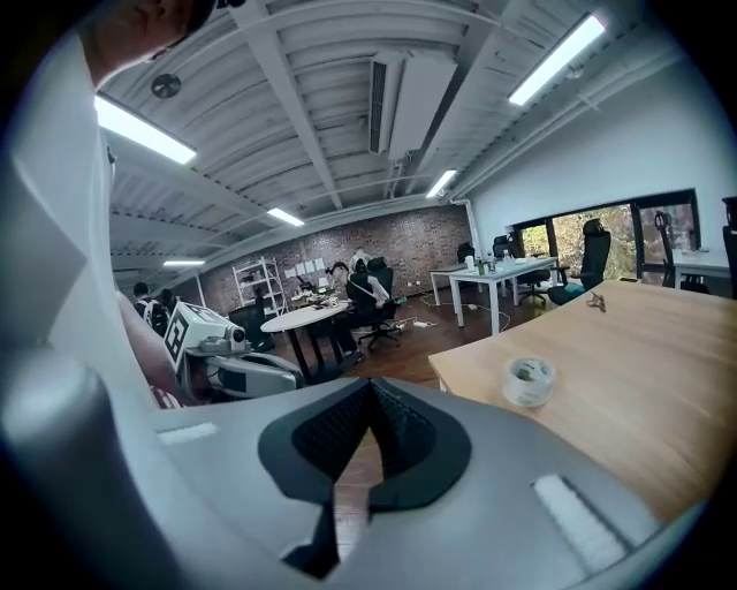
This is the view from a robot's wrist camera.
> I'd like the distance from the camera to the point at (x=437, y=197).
about 3.931 m
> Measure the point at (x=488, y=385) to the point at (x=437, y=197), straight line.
about 4.670 m
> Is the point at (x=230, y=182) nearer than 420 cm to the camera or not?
yes
